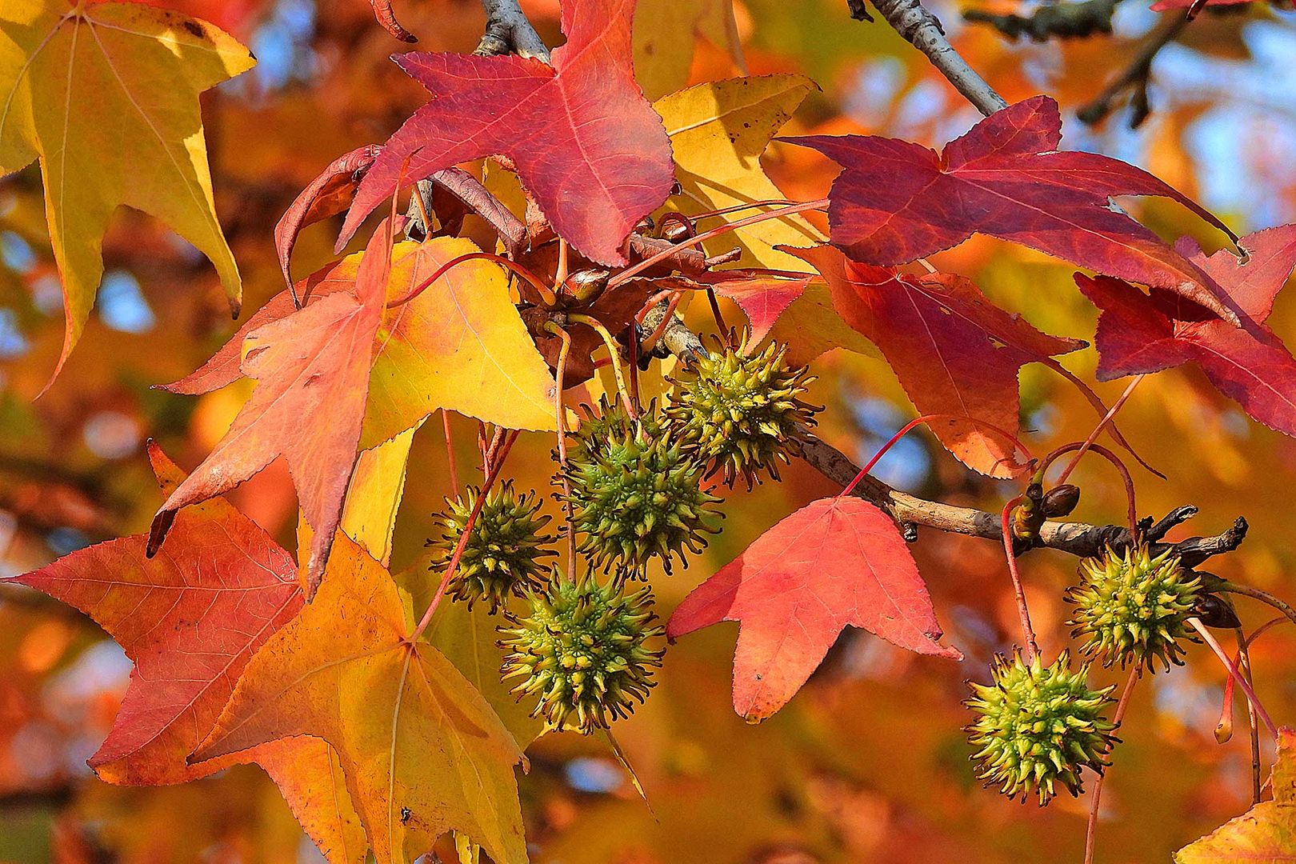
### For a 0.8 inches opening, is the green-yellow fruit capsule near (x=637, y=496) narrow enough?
No.

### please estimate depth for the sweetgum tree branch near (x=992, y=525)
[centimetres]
34.5 centimetres.

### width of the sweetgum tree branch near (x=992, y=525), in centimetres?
0.8 centimetres.

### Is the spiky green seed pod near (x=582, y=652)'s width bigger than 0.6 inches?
Yes.

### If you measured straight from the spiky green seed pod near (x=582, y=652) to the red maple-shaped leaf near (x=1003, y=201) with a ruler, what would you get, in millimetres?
125 millimetres.

